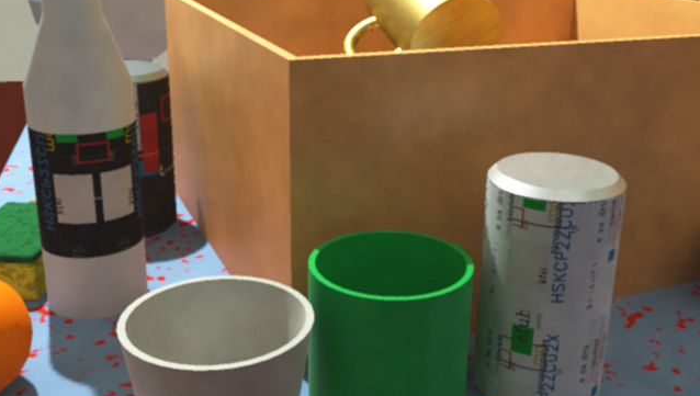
Tell which is farther away: the can at 546,282 or the bottle at 82,135.
A. the can
B. the bottle
Answer: B
The mug at 388,341 — depth?
A. 365 mm
B. 990 mm
C. 601 mm
D. 1632 mm
Answer: A
How far is point 69,113 from me, looking through this camera?
A. 961 mm
B. 4181 mm
C. 2004 mm
D. 460 mm
Answer: D
Please compare point 507,273 and point 146,11 and say which is nearer to the camera.
A. point 146,11
B. point 507,273
Answer: B
